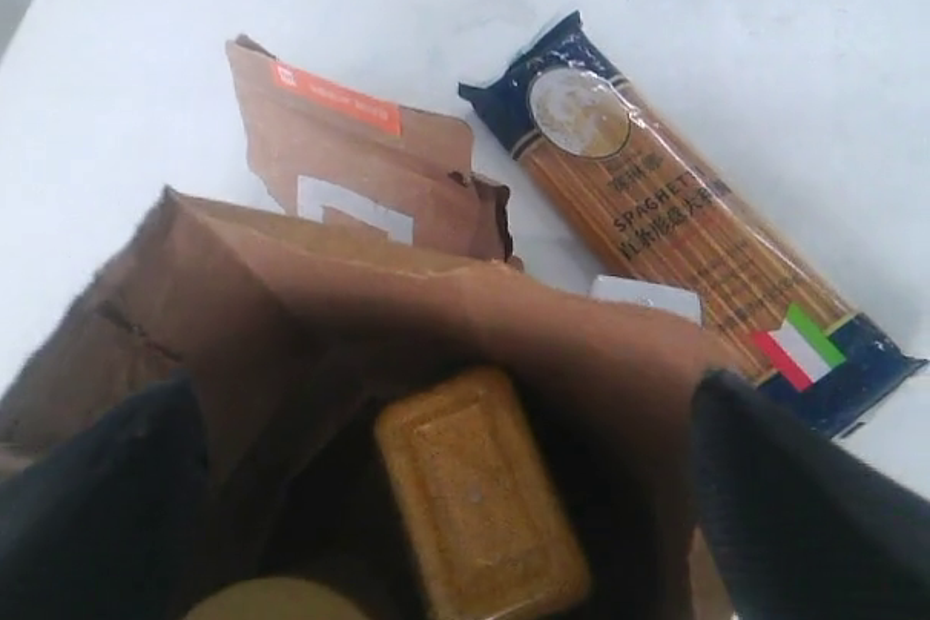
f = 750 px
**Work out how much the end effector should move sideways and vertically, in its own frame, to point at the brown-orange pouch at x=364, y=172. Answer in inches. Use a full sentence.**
The in-plane displacement from the gripper axis to the brown-orange pouch at x=364, y=172 amounts to 1.4 in left and 1.1 in down.

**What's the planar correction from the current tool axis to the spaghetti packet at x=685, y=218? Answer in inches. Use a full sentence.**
In the gripper's frame, pointing the fingers straight at the spaghetti packet at x=685, y=218 calls for a shift of 5.3 in right and 2.9 in down.

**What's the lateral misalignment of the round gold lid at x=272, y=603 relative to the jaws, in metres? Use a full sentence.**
Compared with the fingertips, the round gold lid at x=272, y=603 sits off to the side by 0.054 m left.

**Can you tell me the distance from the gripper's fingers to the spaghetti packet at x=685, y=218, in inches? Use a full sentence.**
The straight-line distance between the gripper tips and the spaghetti packet at x=685, y=218 is 13.0 in.

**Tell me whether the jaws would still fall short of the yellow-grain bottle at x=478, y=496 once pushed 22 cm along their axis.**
No

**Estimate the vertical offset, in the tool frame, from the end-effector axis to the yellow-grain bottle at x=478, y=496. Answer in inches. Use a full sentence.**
For the arm to point straight at the yellow-grain bottle at x=478, y=496, its up/down shift in the gripper's own frame is 4.0 in down.

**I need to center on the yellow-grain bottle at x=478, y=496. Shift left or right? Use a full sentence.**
From the hand's current position, the yellow-grain bottle at x=478, y=496 is to the right.

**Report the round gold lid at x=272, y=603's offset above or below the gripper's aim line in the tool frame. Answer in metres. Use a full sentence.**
For the arm to point straight at the round gold lid at x=272, y=603, its up/down shift in the gripper frame is 0.126 m down.

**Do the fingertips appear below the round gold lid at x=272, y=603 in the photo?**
No.

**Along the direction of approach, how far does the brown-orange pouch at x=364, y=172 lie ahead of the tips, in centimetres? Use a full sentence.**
The fingertips would draw even with the brown-orange pouch at x=364, y=172 after a forward move of 23.1 cm.

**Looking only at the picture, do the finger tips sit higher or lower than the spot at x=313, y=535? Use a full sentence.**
In the picture, the finger tips appear higher than the spot at x=313, y=535.

